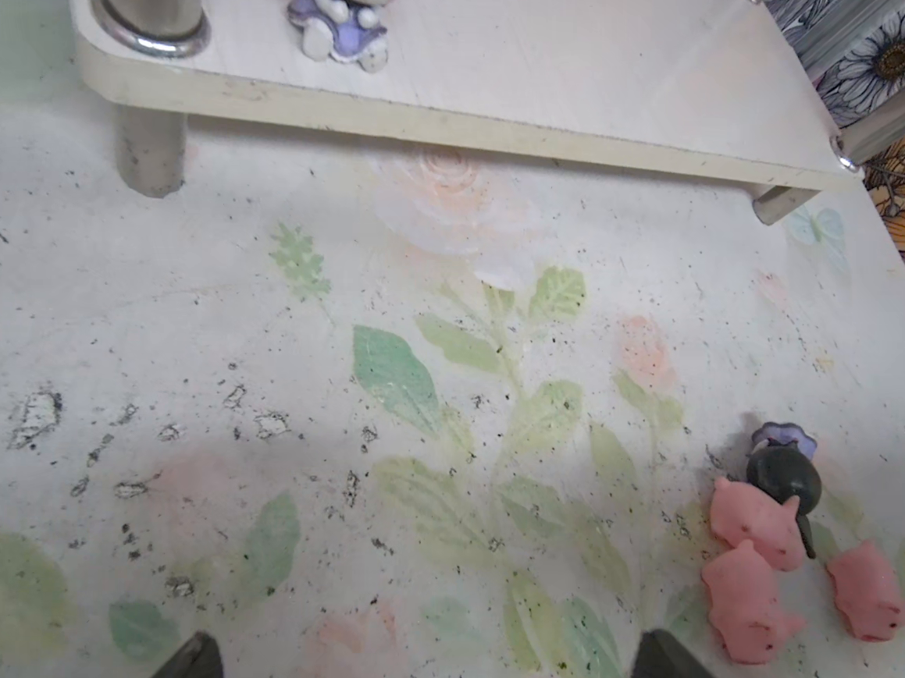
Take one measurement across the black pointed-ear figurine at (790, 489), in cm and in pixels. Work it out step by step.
True size: about 3.5 cm
Edge pixels: (755, 486), (820, 493)
Size in the image = sqrt((820 - 755)^2 + (493 - 486)^2) = 65 px
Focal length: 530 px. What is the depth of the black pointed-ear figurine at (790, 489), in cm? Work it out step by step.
Depth = focal length * true size / size in the image = 530 * 3.5 / 65 = 28.5 cm
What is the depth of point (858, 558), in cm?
29.5
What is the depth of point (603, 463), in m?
0.258
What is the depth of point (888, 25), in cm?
65.9
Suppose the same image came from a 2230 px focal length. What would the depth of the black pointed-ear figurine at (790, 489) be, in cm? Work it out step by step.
Depth = focal length * true size / size in the image = 2230 * 3.5 / 65 = 120.1 cm
